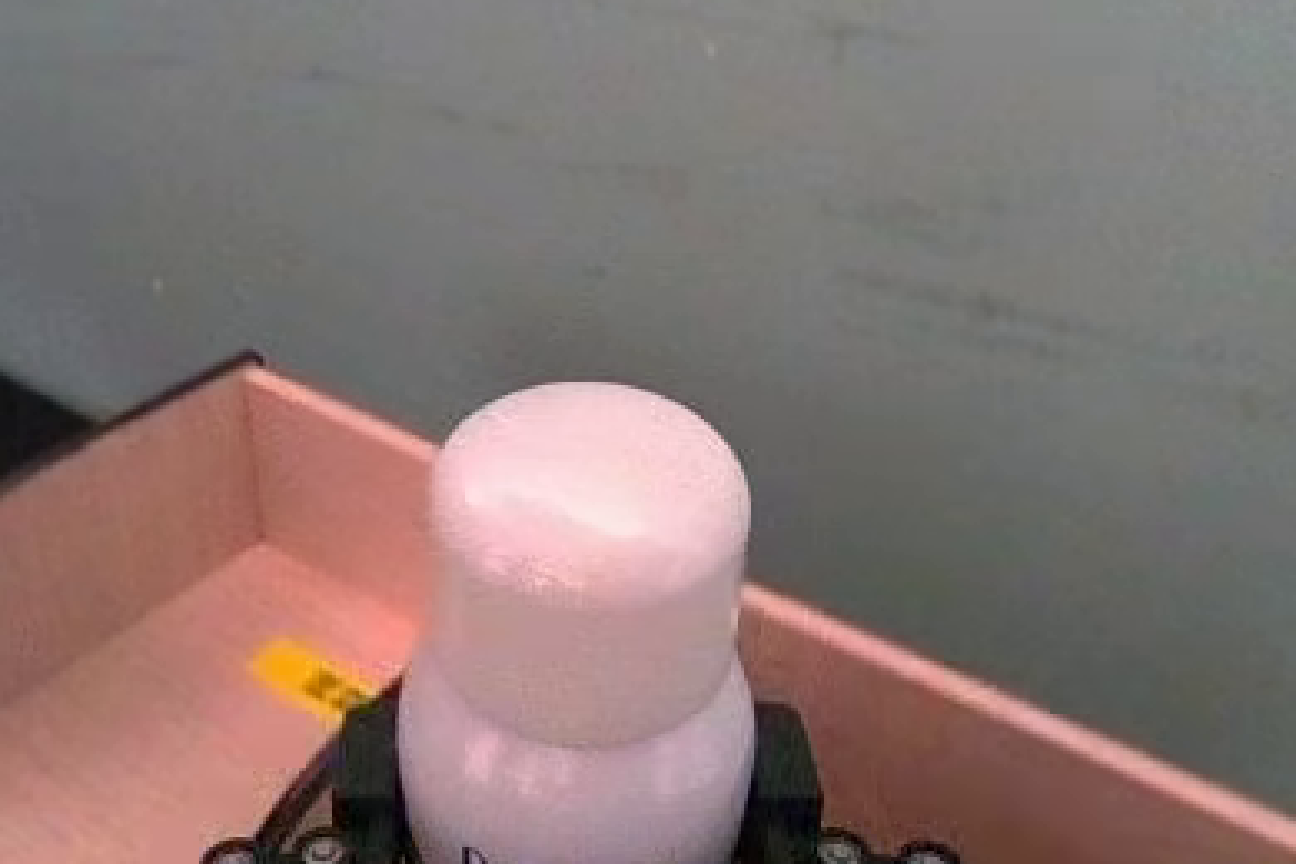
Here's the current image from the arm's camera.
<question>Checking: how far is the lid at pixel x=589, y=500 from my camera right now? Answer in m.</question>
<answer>It's 0.129 m away.</answer>
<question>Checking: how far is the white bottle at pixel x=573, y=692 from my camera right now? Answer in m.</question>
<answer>It's 0.131 m away.</answer>
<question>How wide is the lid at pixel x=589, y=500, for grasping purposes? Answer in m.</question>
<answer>0.031 m or so.</answer>
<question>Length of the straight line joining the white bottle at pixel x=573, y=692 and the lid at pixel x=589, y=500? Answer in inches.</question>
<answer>Approximately 0.8 in.</answer>
